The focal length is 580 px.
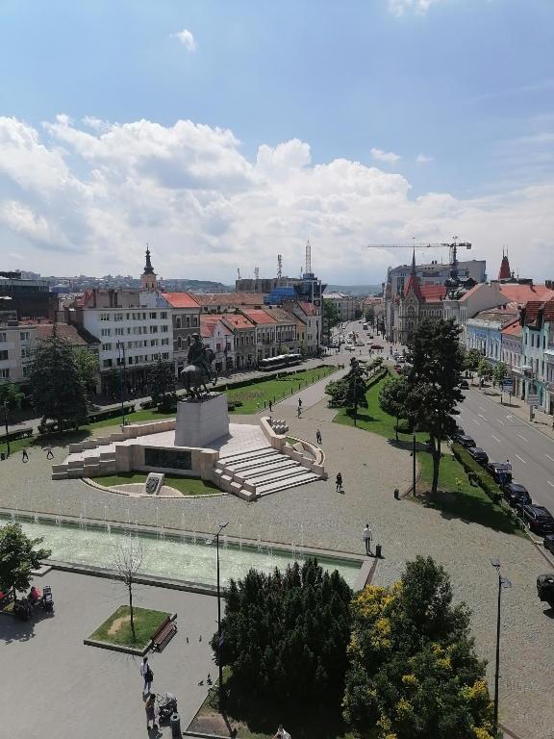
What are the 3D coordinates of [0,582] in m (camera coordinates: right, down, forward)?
(-10.40, 8.01, 21.98)

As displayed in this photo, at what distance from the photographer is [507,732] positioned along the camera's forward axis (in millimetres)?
16094

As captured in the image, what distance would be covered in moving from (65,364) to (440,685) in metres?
45.0

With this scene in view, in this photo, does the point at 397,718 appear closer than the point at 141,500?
Yes

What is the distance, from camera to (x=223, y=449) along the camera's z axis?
4103 cm

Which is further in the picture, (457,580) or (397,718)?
(457,580)

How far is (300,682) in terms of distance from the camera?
17.0 meters

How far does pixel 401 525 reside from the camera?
30.3 metres

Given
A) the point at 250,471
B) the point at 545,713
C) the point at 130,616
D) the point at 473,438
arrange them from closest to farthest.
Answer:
1. the point at 545,713
2. the point at 130,616
3. the point at 250,471
4. the point at 473,438

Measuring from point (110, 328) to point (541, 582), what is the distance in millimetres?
64288

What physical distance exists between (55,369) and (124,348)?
85.5 ft

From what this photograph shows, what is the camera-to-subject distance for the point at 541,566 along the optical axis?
26.0 m

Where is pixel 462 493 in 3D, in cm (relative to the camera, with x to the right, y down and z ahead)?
(1140, 761, 3600)

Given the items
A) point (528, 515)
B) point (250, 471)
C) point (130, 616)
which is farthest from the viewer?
point (250, 471)

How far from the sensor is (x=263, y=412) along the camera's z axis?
205ft

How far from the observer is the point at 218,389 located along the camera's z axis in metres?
78.0

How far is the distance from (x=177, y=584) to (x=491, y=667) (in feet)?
40.3

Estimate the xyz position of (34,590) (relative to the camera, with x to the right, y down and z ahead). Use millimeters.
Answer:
(-9526, 8658, 22938)

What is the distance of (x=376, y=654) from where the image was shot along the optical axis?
635 inches

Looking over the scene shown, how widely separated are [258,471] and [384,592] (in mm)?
20348

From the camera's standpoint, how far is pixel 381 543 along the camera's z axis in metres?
28.0

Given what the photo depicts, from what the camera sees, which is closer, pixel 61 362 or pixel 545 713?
pixel 545 713

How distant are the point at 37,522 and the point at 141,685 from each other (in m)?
16.5
